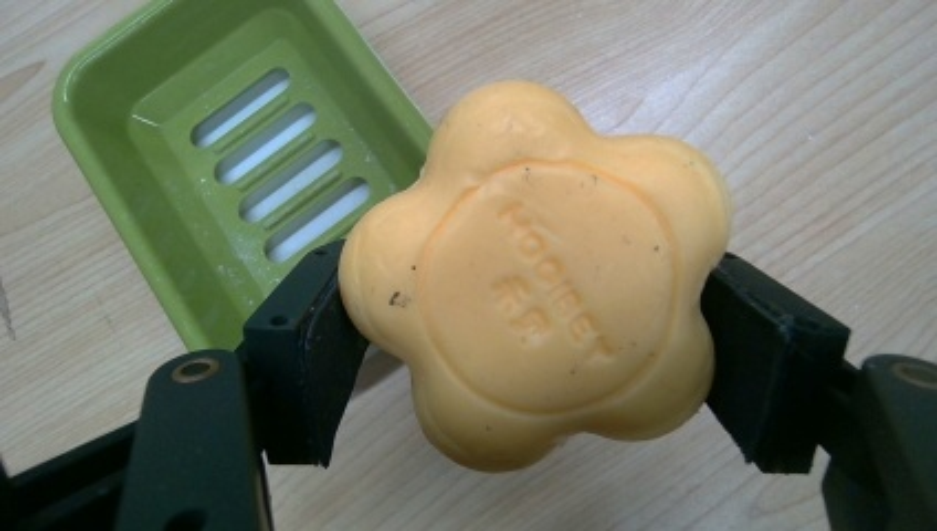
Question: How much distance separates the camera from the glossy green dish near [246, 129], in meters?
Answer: Roughly 0.173 meters from the viewpoint.

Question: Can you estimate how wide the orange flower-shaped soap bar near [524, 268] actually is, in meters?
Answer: 0.053 meters

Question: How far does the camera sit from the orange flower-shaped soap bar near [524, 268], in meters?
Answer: It's about 0.059 meters away.

